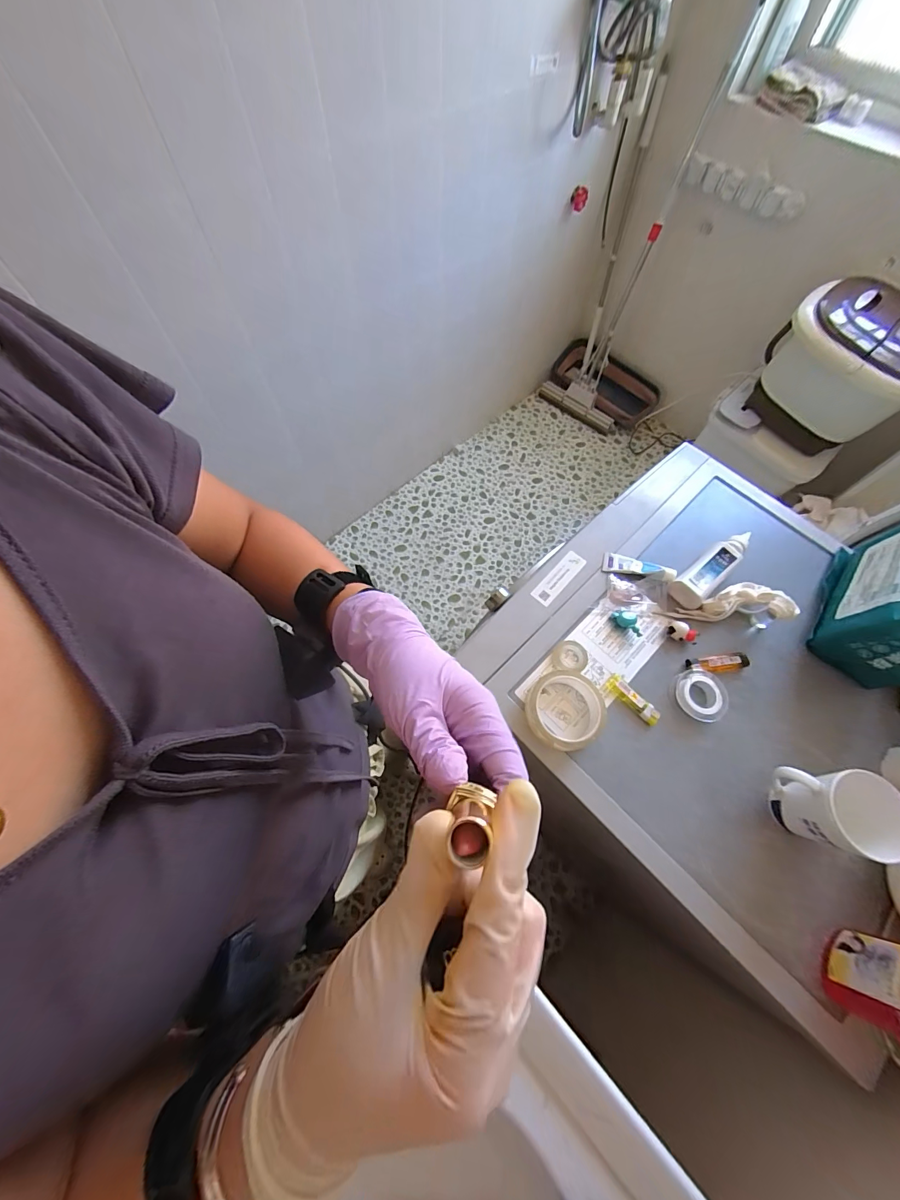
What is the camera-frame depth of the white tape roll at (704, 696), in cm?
53.4
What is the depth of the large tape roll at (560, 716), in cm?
51.4
